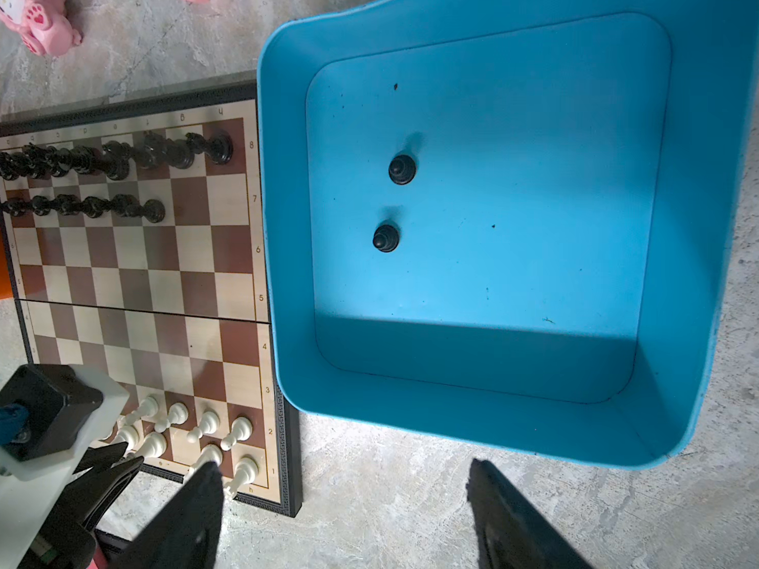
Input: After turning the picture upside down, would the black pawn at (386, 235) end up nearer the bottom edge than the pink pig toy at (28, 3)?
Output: No.
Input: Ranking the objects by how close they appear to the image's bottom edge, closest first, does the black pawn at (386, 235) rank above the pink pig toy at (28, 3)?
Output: Yes.
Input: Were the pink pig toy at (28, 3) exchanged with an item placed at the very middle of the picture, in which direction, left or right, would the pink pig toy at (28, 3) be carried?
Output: Right.
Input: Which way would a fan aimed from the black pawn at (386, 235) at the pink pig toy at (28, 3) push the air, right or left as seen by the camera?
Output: Left.
